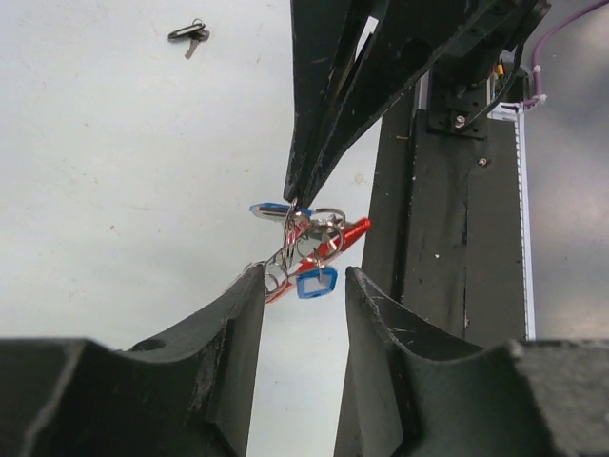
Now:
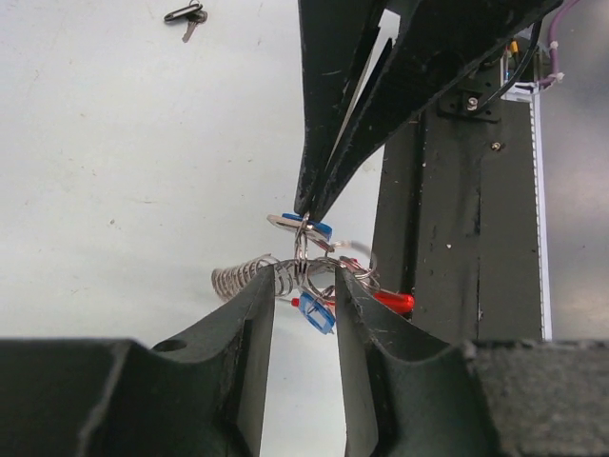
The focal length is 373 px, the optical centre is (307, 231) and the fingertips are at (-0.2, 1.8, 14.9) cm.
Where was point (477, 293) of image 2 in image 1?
[463, 302]
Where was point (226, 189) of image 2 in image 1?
[223, 198]
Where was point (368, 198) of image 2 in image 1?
[360, 209]
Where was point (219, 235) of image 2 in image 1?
[215, 242]
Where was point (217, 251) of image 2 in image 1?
[213, 258]
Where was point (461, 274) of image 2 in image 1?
[449, 283]
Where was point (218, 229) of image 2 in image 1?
[214, 237]
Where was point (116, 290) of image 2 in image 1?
[113, 293]
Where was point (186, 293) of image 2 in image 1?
[182, 297]
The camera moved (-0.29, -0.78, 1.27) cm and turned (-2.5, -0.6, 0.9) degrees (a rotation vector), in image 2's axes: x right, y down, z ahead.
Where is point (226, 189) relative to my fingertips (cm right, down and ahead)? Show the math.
Same point in image 1: (223, 198)
Lens distortion: small
Without the rotation = (223, 198) rotated by (2.5, 0.6, -0.9) degrees = (226, 183)
Parallax in y = 183 - 189 = -6 px, too small to triangulate
Depth ≈ 36.7 cm
Right of the camera = (x - centre x) × depth / focal length = (226 - 307) × 36.7 / 373 = -8.0 cm
Down from the camera = (y - centre y) × depth / focal length = (189 - 231) × 36.7 / 373 = -4.1 cm
Offset = (right, down, depth) - fingertips = (-8.0, -4.1, 36.7) - (-0.2, 1.8, 14.9) = (-7.8, -5.9, 21.8) cm
Between the fingers? no
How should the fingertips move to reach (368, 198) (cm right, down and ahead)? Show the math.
Same point in image 1: (360, 209)
Lens distortion: small
Without the rotation = (360, 209) rotated by (2.5, 0.6, -0.9) degrees = (364, 192)
Parallax in y = 192 - 198 = -6 px, too small to triangulate
Depth ≈ 37.1 cm
Right of the camera = (x - centre x) × depth / focal length = (368 - 307) × 37.1 / 373 = 6.1 cm
Down from the camera = (y - centre y) × depth / focal length = (198 - 231) × 37.1 / 373 = -3.3 cm
Offset = (right, down, depth) - fingertips = (6.1, -3.3, 37.1) - (-0.2, 1.8, 14.9) = (6.3, -5.1, 22.2) cm
Between the fingers? no
